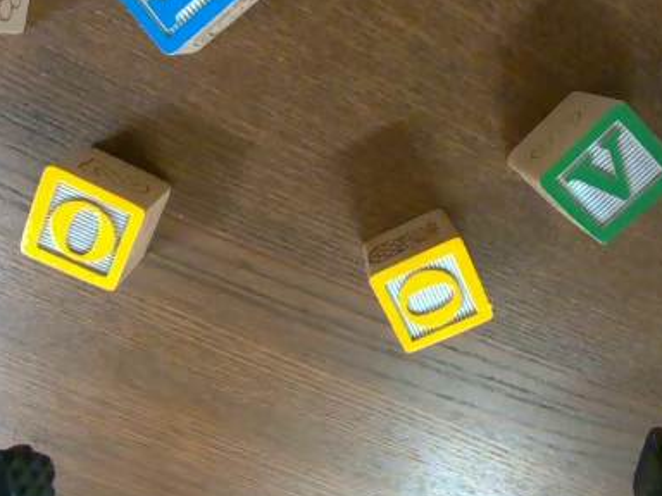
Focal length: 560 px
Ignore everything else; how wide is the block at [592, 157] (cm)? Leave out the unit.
4.0
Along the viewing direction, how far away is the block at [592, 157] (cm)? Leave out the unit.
15.4
